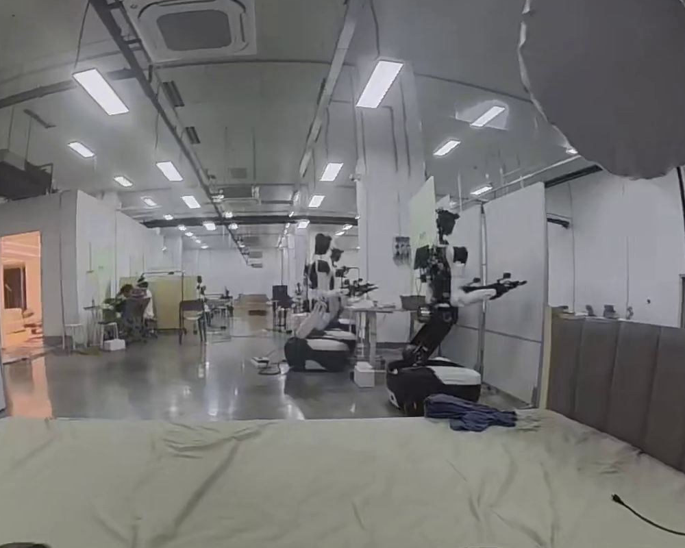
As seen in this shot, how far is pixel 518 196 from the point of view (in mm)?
3190

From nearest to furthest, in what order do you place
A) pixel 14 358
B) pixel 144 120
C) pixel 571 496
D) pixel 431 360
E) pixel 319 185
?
1. pixel 571 496
2. pixel 431 360
3. pixel 14 358
4. pixel 144 120
5. pixel 319 185

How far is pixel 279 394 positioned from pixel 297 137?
245.28 inches

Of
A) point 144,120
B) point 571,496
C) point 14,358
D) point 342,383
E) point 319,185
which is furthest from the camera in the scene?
point 319,185

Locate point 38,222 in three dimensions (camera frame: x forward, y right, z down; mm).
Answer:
(5832, -5545, -1311)

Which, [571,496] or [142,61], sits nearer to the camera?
[571,496]

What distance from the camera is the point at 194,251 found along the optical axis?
751.5cm

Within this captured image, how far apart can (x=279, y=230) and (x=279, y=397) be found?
5.116 metres

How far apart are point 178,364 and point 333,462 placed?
168.63 inches

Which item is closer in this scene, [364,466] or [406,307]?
[364,466]

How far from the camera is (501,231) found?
136.50 inches

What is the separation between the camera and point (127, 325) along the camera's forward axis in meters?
6.024

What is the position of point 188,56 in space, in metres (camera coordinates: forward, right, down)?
(3.364, -1.354, -2.251)

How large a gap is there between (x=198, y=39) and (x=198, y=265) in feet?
16.707

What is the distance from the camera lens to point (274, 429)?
39.99 inches

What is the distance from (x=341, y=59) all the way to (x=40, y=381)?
570.1 centimetres

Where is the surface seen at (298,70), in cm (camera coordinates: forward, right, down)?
(659.5, -60.9, -374.1)

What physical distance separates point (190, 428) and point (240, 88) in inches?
289.78

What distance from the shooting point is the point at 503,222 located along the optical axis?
343.6 cm

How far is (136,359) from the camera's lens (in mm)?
4830

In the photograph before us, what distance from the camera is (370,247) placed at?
21.688 ft

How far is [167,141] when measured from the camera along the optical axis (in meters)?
6.923

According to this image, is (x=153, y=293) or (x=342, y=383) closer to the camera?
(x=342, y=383)
